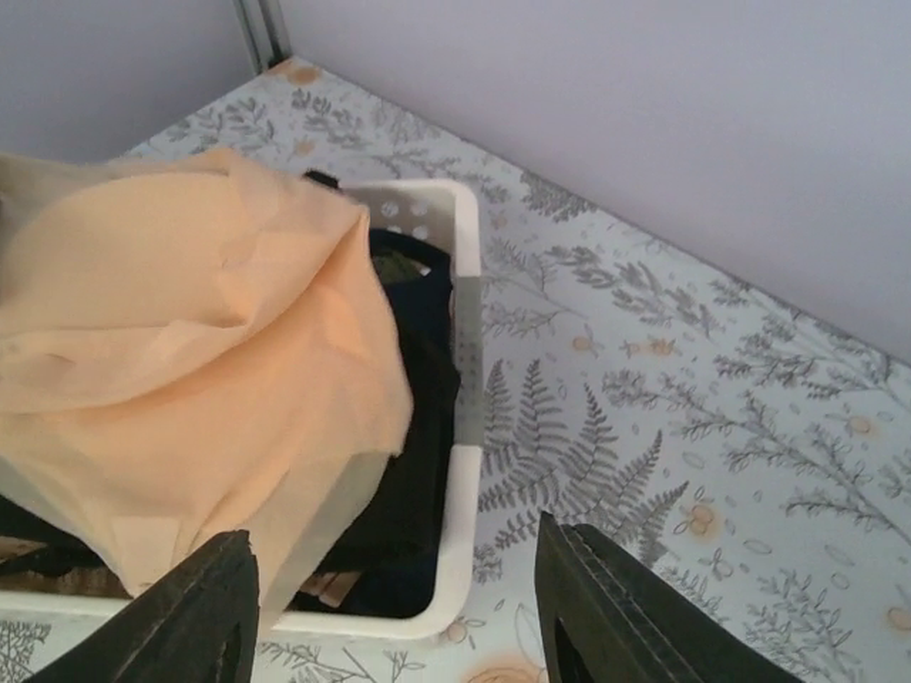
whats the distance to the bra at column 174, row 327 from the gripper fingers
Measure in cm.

My estimate: 13.1cm.

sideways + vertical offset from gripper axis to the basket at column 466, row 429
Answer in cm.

It's 2.0cm right and 4.9cm down.

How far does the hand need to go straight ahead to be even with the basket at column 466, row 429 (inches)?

4.5in from the fingertips.

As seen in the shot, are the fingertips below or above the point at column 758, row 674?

The fingertips appear above the point at column 758, row 674 in the shot.

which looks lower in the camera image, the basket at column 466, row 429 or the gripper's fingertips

The gripper's fingertips are lower in the camera image.

